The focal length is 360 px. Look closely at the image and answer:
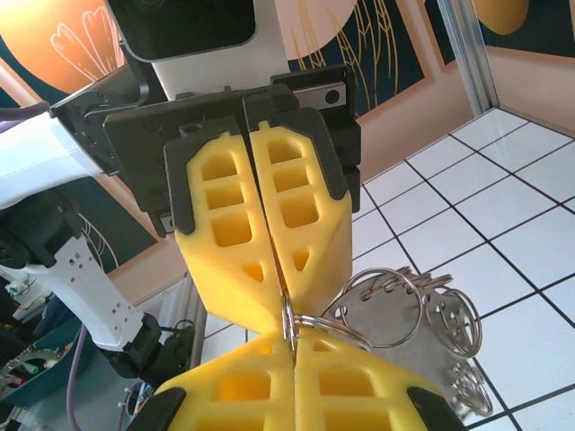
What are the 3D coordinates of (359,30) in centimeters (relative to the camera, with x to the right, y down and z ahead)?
(13.8, -35.7, 66.8)

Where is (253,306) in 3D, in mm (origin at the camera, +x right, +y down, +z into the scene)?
(-9, 23, 95)

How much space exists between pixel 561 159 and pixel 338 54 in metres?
0.418

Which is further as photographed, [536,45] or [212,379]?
[536,45]

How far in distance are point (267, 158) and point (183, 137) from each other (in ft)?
0.106

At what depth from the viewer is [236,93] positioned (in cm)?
13.4

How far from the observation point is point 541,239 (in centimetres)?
44.1

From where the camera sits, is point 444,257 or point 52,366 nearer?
point 444,257

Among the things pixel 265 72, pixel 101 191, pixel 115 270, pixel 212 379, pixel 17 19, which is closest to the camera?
pixel 212 379

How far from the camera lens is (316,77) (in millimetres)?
150

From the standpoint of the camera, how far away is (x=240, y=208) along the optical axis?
105mm

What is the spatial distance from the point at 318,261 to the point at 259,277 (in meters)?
0.017

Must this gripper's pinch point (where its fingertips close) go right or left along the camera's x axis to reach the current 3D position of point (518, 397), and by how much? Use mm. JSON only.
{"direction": "right", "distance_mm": 219}

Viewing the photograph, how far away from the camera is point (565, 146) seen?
528 millimetres

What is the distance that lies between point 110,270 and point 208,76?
0.864m

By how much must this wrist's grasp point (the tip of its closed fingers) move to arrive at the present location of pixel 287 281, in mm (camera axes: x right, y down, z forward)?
(-2, -18, 1)

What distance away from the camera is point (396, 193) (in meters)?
0.672

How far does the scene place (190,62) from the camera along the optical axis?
0.455ft

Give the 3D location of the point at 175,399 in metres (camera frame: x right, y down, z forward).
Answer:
(-0.019, 0.031, 0.061)

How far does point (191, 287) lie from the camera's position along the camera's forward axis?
2.720 ft

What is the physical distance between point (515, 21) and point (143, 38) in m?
0.649

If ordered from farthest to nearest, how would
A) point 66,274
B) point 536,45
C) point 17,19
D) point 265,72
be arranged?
point 17,19 → point 536,45 → point 66,274 → point 265,72

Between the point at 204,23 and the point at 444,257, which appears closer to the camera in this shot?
the point at 204,23

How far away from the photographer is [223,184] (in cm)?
10.9

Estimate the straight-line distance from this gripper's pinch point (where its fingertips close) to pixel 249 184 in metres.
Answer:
0.050

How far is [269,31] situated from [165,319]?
76.7cm

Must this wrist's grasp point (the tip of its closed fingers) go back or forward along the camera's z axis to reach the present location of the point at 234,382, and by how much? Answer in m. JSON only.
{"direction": "back", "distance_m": 0.022}
